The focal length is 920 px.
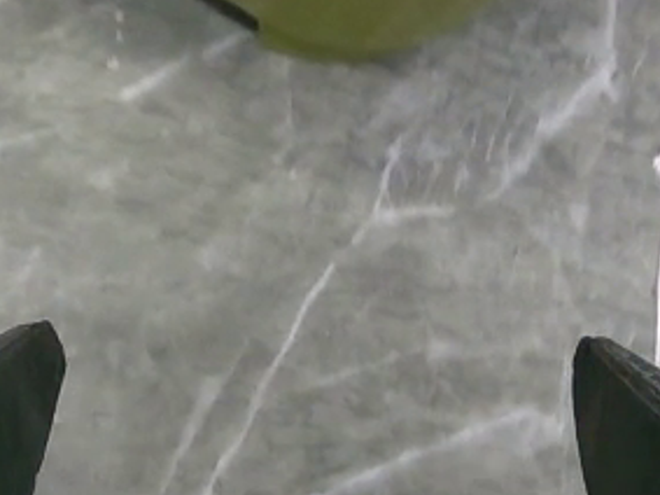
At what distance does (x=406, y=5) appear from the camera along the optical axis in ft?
0.797

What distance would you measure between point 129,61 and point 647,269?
18.7 cm

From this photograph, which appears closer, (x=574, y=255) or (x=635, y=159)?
(x=574, y=255)

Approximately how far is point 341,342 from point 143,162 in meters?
0.077

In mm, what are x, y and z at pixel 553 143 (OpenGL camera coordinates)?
(78, 36, -318)

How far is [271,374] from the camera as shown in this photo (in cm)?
25.9

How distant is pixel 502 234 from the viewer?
0.983 ft

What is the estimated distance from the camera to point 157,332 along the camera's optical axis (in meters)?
0.251

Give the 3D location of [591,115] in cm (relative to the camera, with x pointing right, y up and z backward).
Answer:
(9.4, 4.8, -32.7)

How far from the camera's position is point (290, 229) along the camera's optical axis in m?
0.273

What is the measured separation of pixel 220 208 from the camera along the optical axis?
0.876ft

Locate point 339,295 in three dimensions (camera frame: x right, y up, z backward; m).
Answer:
(0.003, -0.014, -0.273)

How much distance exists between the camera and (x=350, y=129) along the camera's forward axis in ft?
0.951

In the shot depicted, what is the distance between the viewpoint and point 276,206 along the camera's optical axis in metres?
0.274

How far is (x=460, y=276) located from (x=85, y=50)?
0.436ft

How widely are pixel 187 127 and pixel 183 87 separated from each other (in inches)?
0.50

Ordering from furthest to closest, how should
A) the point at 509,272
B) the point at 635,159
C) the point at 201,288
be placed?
the point at 635,159 → the point at 509,272 → the point at 201,288

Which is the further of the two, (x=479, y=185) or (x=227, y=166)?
(x=479, y=185)

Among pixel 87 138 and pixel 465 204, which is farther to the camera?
pixel 465 204

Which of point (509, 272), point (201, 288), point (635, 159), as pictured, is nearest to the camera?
point (201, 288)

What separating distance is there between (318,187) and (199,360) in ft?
0.213

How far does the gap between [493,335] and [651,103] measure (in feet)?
0.390

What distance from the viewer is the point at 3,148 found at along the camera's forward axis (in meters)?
0.249
